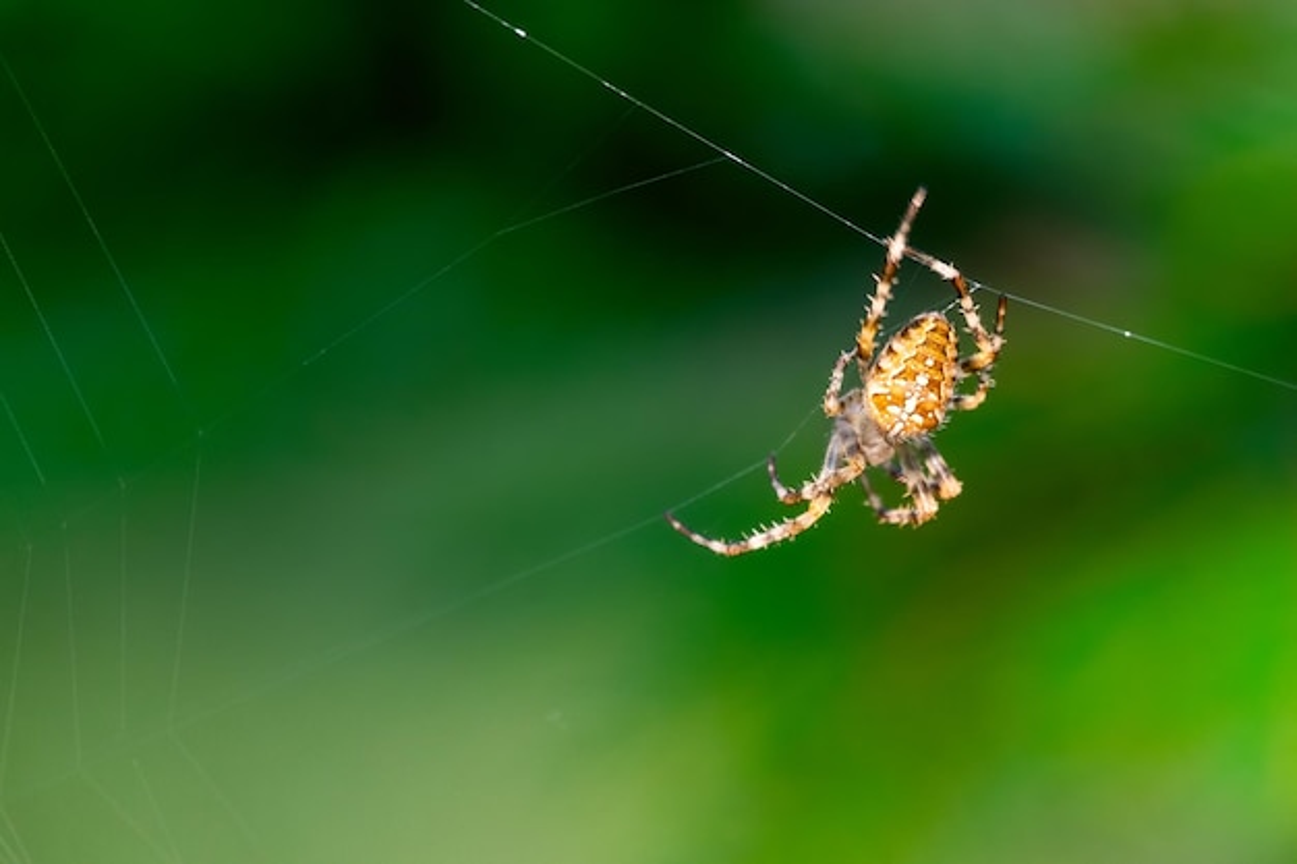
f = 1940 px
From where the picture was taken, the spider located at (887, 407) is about 15 centimeters away.
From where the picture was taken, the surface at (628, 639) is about 12 centimeters away.
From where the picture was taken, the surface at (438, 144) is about 13 centimeters away.
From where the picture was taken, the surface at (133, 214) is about 13 centimeters away.
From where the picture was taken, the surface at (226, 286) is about 13 centimeters away.
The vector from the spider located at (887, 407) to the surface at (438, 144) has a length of 4 centimeters.
